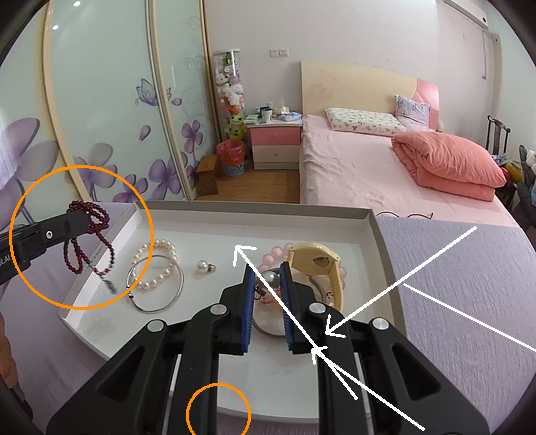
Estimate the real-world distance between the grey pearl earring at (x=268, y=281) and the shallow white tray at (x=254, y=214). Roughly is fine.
The distance is about 13 centimeters.

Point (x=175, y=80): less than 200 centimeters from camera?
Yep

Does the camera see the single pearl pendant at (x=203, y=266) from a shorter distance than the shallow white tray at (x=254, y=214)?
Yep

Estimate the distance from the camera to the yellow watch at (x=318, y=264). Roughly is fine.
Estimated at 18 centimeters.

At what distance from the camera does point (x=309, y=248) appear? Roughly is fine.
Point (x=309, y=248) sits about 18 centimeters away.

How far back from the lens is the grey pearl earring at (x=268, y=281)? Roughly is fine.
Its depth is about 12 centimeters.

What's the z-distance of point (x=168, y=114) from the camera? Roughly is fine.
116 centimeters from the camera.

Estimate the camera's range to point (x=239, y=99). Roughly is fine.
Its depth is about 169 centimeters.

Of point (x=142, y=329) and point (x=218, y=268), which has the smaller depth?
Should be point (x=142, y=329).

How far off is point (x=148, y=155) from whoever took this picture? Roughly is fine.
It's about 109 centimeters away.

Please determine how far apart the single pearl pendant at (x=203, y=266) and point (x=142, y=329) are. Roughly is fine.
I'd say 14 centimeters.

